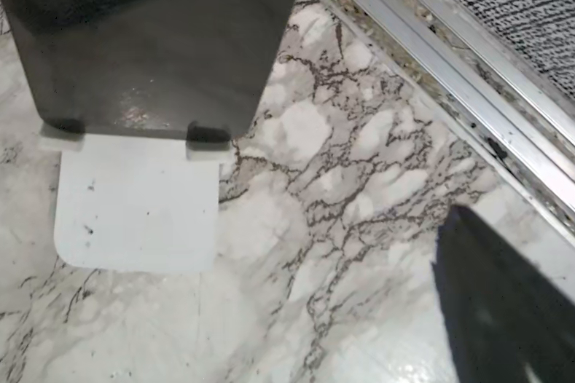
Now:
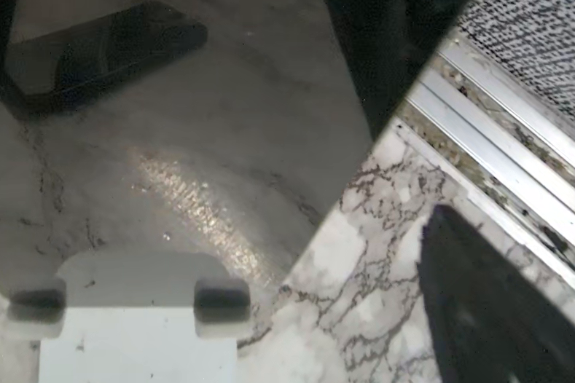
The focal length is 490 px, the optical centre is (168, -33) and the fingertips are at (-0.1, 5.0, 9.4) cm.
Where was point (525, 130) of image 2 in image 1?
[485, 66]
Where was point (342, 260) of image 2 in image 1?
[310, 141]
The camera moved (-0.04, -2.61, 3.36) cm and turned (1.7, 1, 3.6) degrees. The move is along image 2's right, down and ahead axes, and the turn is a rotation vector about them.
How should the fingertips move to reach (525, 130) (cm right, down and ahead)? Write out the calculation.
Same point in image 1: (485, 66)
Lens distortion: small
With the camera's turn undone = (485, 66) rotated by (-1.7, -1, -3.6) degrees = (481, 60)
Shift in y = 60 − 130 = -70 px
Pixels from centre = 60 − (-33) = 93 px
Depth = (focal length × move down − pixels from centre × move ahead) ÷ shift = (490 × (-2.61) − 93 × 3.36) ÷ (-70) = (-1278.9 − 312.48) ÷ (-70) = -1591.38 ÷ (-70) = 22.7 cm
Right of the camera ≈ 16.6 cm
Down from the camera ≈ 7.1 cm
Offset = (right, down, depth) − fingertips = (16.6, 7.1, 22.7) − (-0.1, 5.0, 9.4) = (16.7, 2.1, 13.3) cm
Between the fingers? no
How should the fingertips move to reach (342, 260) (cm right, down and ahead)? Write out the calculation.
Same point in image 1: (310, 141)
Lens distortion: small
With the camera's turn undone = (310, 141) rotated by (-1.7, -1, -3.6) degrees = (313, 148)
Shift in y = 148 − 260 = -112 px
Pixels from centre = 148 − (-33) = 181 px
Depth = (focal length × move down − pixels from centre × move ahead) ÷ shift = (490 × (-2.61) − 181 × 3.36) ÷ (-112) = (-1278.9 − 608.16) ÷ (-112) = -1887.06 ÷ (-112) = 16.8 cm
Right of the camera ≈ 6.0 cm
Down from the camera ≈ 9.4 cm
Offset = (right, down, depth) − fingertips = (6.0, 9.4, 16.8) − (-0.1, 5.0, 9.4) = (6.1, 4.4, 7.4) cm
Between the fingers? no
